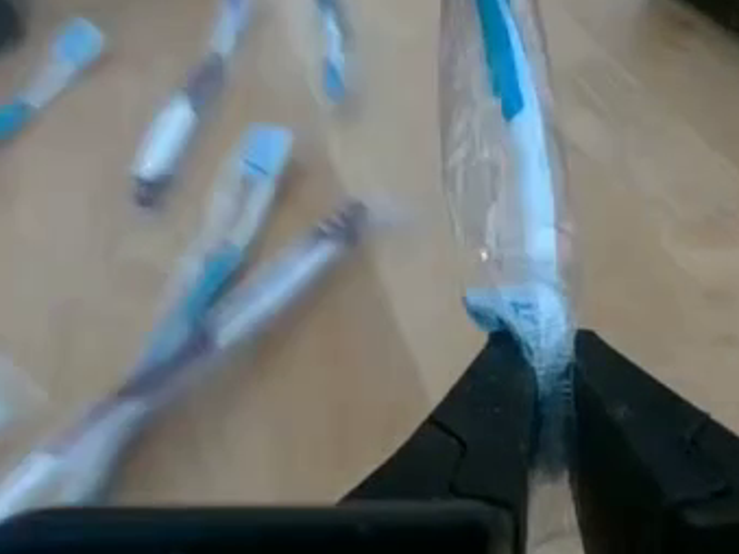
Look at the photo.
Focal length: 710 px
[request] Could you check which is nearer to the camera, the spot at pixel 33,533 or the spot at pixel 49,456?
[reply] The spot at pixel 33,533 is nearer the lens.
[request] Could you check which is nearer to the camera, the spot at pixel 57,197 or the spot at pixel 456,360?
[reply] The spot at pixel 456,360 is nearer the lens.
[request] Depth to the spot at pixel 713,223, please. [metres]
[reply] The depth is 0.231 m.
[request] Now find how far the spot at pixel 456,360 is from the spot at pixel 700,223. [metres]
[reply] Roughly 0.100 m.
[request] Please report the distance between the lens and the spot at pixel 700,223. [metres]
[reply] It's about 0.233 m away.
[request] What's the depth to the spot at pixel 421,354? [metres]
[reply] 0.222 m from the camera.
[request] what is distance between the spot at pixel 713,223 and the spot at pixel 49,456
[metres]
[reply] The distance is about 0.213 m.
